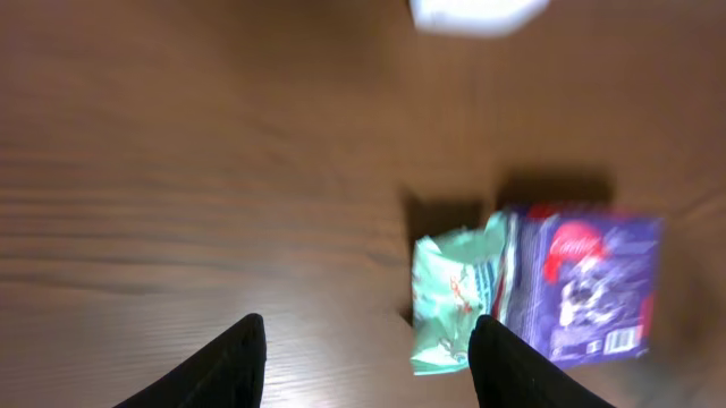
**Question:** Which half of the photo should I crop off to remove the purple pack, left or right?
**Answer:** right

**Question:** To slide the barcode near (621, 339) to the horizontal centre of the photo, which way should it move, left or right?
**Answer:** left

